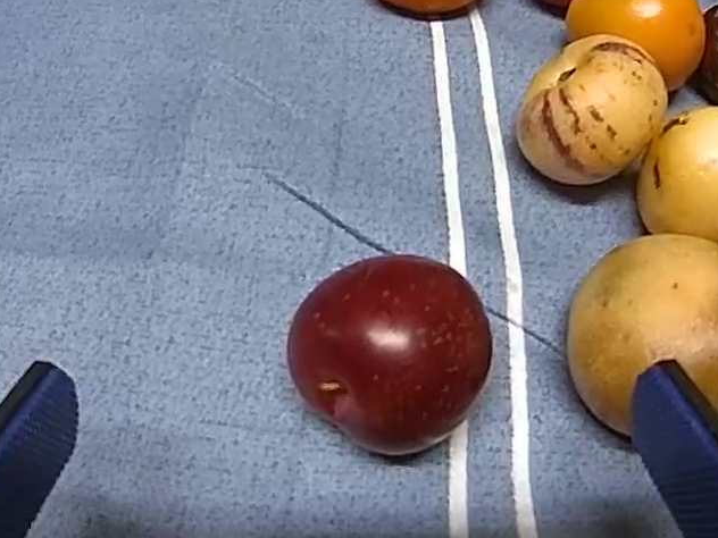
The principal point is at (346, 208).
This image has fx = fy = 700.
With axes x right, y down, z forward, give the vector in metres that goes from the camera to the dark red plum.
(0.007, 0.032, 0.119)

